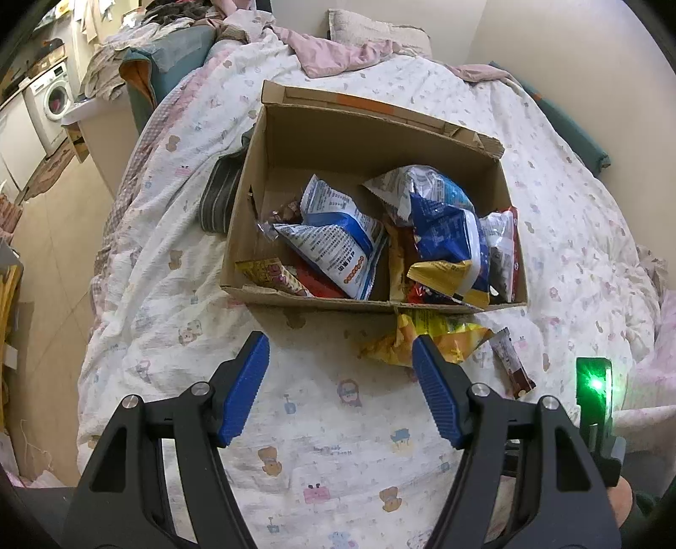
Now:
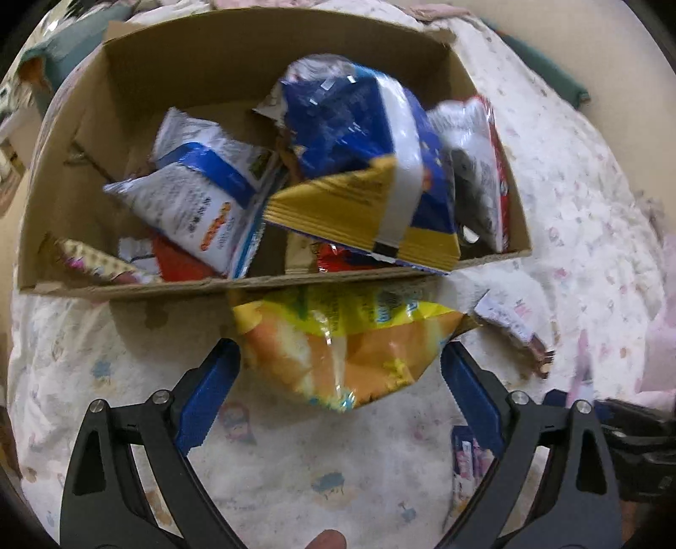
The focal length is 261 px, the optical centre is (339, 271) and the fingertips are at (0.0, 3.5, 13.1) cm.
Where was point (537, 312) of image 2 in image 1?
[533, 346]
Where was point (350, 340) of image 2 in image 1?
[435, 338]
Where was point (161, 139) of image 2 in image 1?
[307, 197]
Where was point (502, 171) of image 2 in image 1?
[516, 256]
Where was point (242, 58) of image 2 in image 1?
[366, 150]
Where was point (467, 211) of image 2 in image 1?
[494, 279]
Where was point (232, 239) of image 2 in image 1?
[360, 278]
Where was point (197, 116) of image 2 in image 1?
[334, 187]
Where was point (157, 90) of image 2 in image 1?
[297, 152]
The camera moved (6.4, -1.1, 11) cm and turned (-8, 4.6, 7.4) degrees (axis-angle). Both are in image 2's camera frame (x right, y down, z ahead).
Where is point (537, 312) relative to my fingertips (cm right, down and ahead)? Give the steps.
In image 1: (533, 346)
Lens distortion: too large to triangulate
Depth ≈ 19.4 cm
Right of the camera ≈ 18.8 cm
Down from the camera ≈ 3.9 cm
From the fingertips = (right, down, depth) − fingertips = (18.8, 3.9, 19.4) − (0.0, 3.5, 13.1) = (18.8, 0.4, 6.3) cm
Between the fingers? no
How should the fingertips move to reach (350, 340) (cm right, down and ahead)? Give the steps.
In image 1: (435, 338)
Lens distortion: too large to triangulate
Depth ≈ 10.3 cm
Right of the camera = (x − centre x) × depth / focal length = (350 − 339) × 10.3 / 261 = 0.4 cm
Down from the camera = (y − centre y) × depth / focal length = (340 − 271) × 10.3 / 261 = 2.7 cm
From the fingertips = (right, down, depth) − fingertips = (0.4, 2.7, 10.3) − (0.0, 3.5, 13.1) = (0.4, -0.8, -2.8) cm
Between the fingers? maybe
